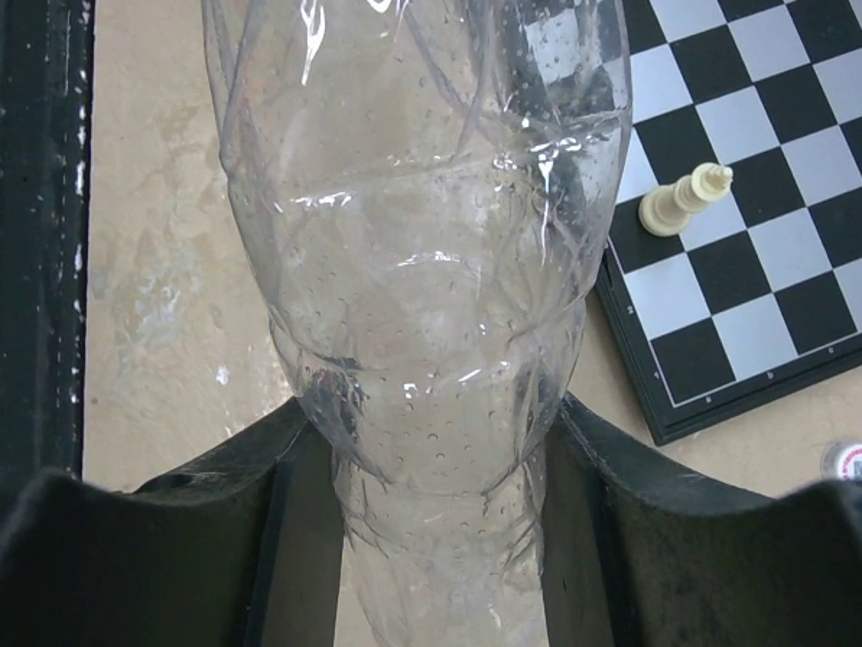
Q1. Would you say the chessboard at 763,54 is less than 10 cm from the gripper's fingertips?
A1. No

